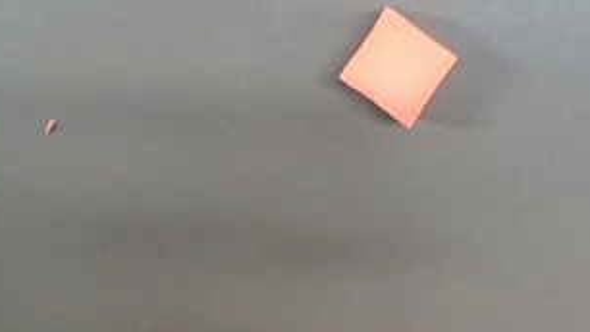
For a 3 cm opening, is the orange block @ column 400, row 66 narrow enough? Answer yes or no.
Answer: No
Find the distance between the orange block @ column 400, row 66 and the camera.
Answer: 52.4 cm
